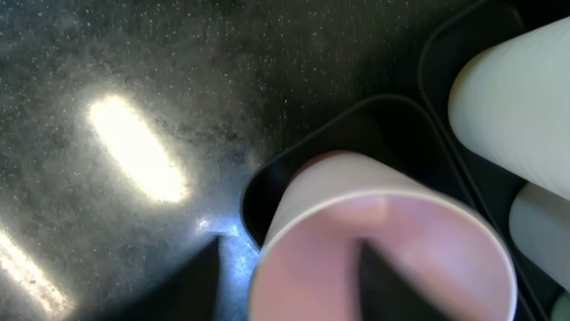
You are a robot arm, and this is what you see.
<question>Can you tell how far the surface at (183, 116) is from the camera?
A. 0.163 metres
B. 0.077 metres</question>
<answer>A.</answer>
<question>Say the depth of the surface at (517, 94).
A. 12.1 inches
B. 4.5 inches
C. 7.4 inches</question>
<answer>B.</answer>
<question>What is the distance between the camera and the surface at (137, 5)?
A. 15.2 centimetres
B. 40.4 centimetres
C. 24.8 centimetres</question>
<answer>A.</answer>
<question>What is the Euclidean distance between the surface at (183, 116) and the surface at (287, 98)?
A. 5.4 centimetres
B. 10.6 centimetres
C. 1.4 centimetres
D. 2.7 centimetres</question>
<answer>A.</answer>
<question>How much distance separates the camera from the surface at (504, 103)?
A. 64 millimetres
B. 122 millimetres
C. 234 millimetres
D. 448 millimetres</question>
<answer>B.</answer>
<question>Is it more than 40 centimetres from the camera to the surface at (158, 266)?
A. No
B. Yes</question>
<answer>A.</answer>
